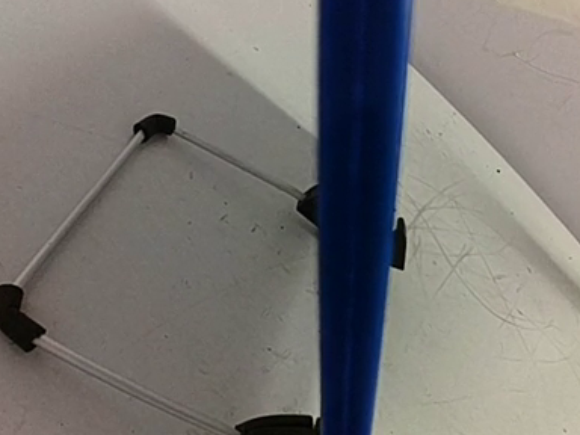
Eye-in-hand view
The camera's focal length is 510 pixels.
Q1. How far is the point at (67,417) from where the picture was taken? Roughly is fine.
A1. About 16 cm

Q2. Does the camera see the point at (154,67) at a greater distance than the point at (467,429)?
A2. Yes

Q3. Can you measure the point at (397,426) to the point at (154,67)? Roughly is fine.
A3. About 26 cm

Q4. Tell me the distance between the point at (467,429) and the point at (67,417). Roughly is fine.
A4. About 22 cm

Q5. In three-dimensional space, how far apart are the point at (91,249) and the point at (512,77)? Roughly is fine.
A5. About 61 cm

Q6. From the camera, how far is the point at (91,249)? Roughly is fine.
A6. About 21 cm

